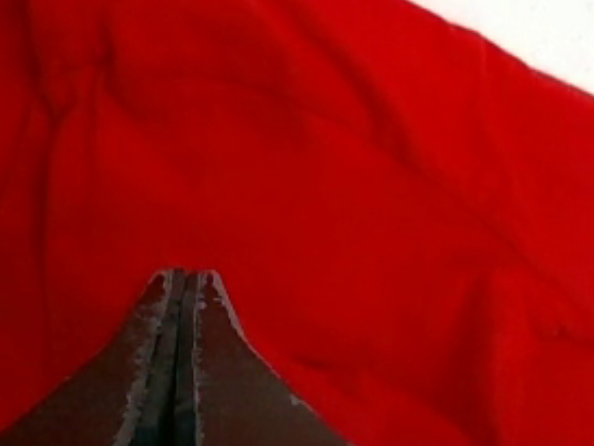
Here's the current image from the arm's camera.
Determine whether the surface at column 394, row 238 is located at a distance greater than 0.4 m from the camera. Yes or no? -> no
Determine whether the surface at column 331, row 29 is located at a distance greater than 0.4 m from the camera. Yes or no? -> no
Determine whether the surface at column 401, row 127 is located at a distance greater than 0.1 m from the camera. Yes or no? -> yes
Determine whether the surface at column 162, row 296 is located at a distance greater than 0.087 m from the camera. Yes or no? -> yes
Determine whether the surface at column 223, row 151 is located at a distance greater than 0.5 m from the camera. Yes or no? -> no
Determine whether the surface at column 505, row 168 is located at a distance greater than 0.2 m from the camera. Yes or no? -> yes
